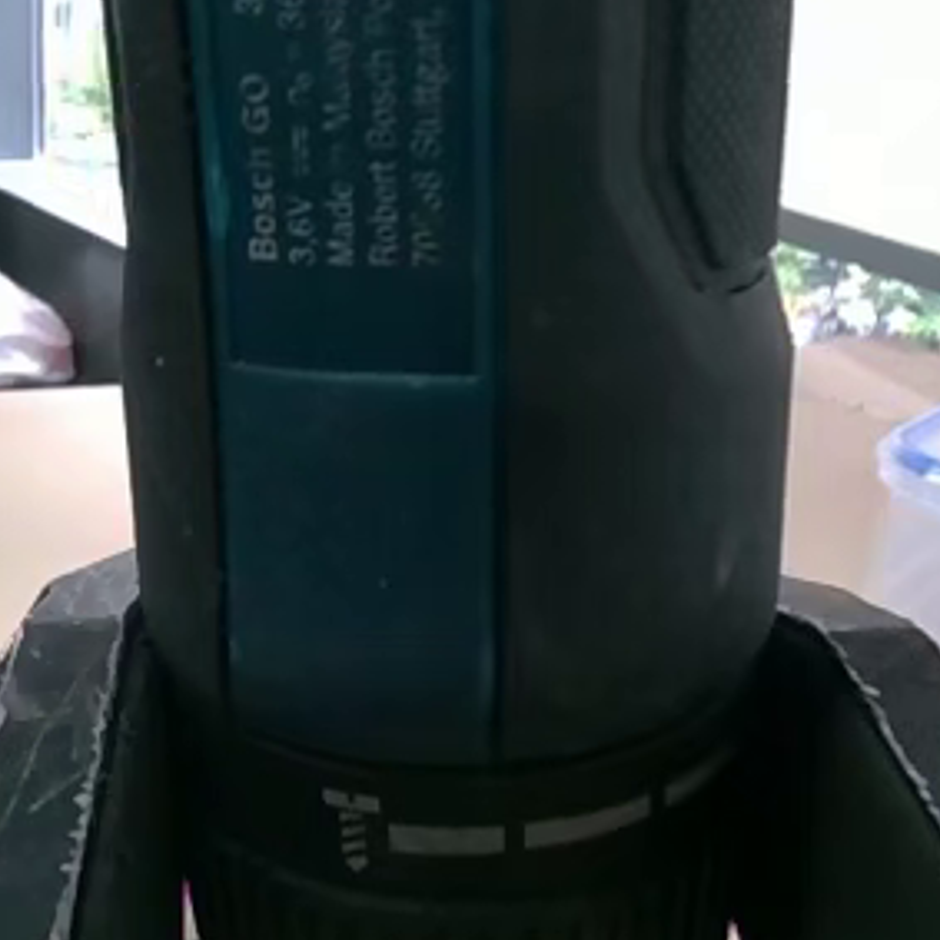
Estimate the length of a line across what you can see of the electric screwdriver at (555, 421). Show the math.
Physical size ~ 3.5 cm
Edges: (131, 421), (785, 421)
Size in the image = 785 - 131 = 654 px
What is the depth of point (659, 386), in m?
0.06
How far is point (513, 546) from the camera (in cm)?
6.5
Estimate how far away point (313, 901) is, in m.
0.07
